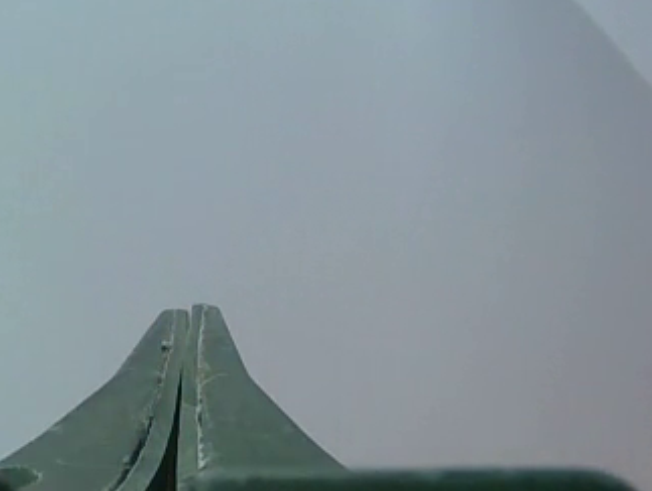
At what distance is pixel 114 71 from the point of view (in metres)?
0.815

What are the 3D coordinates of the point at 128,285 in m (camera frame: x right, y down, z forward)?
(-0.214, 0.044, 0.845)

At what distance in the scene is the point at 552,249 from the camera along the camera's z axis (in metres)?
0.853

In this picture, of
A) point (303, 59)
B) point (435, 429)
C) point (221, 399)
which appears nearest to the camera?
point (221, 399)

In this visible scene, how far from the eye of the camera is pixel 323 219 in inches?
33.69

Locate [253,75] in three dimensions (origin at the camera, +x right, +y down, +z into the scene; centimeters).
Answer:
(-7.7, -17.7, 82.6)

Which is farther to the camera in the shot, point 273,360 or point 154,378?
point 273,360

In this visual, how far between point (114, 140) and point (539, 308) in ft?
1.569

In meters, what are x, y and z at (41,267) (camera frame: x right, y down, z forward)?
(-0.310, 0.025, 0.840)

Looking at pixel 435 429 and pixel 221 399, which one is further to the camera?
pixel 435 429

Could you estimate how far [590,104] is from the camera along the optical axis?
2.708 feet

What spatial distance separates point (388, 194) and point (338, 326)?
151mm

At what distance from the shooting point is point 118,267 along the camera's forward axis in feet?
2.763

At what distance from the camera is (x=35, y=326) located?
2.782ft

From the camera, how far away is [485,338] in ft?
2.859

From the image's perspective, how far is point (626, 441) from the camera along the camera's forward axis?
0.873 m

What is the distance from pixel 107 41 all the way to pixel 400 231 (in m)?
0.366

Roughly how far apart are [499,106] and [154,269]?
395 mm

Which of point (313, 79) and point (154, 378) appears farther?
point (313, 79)

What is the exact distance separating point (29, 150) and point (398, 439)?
0.508 meters

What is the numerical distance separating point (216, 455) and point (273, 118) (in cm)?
77.2

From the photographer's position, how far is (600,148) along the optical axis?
32.76 inches

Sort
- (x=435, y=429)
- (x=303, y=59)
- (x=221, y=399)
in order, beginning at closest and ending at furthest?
(x=221, y=399), (x=303, y=59), (x=435, y=429)
